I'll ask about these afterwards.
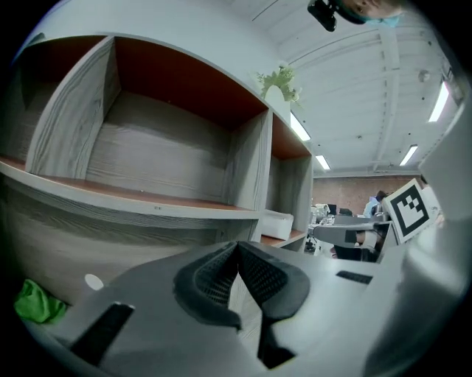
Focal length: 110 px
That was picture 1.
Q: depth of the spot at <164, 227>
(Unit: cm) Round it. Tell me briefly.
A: Roughly 20 centimeters from the viewpoint.
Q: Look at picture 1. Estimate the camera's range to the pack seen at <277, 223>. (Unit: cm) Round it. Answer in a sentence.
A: Its depth is about 24 centimeters.
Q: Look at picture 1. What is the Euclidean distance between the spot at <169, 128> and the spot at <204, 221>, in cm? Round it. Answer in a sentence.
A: I get 22 centimeters.
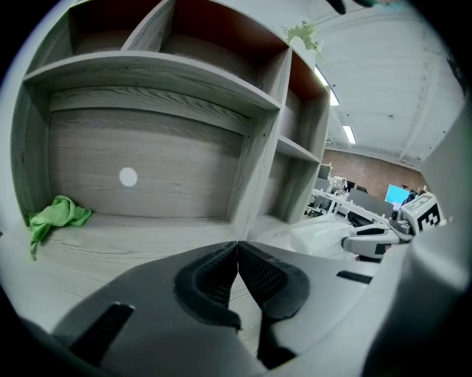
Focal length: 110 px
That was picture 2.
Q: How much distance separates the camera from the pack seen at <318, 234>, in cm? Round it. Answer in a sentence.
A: It's 16 centimeters away.
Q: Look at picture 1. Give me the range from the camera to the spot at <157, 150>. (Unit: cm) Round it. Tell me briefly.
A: Close to 19 centimeters.
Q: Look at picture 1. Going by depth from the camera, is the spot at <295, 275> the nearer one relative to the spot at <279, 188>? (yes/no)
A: yes
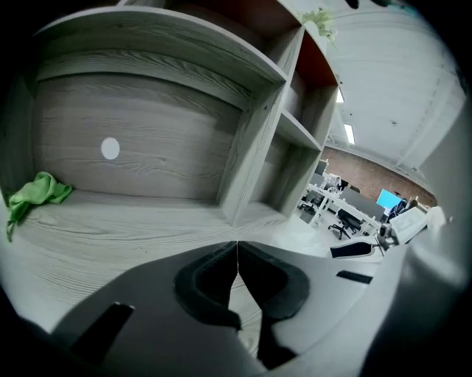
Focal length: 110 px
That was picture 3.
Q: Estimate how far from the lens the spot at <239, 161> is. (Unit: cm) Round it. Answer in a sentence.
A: I'd say 26 centimeters.
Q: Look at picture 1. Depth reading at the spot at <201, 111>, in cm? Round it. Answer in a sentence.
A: That's 22 centimeters.
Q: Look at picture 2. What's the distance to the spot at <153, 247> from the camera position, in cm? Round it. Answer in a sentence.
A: The spot at <153, 247> sits about 18 centimeters away.
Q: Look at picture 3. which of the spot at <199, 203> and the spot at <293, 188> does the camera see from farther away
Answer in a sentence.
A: The farther one is the spot at <293, 188>.
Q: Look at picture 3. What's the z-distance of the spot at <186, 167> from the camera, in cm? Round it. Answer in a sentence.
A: Its depth is about 27 centimeters.
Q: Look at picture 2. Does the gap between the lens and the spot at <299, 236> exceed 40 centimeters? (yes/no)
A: no
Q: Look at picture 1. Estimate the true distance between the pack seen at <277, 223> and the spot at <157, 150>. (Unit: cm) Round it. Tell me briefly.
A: 30 centimeters or so.
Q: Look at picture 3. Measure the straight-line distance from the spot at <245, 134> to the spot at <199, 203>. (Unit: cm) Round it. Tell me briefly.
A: Looks like 22 centimeters.
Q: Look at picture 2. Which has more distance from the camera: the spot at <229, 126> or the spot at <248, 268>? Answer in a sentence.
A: It's the spot at <229, 126>.
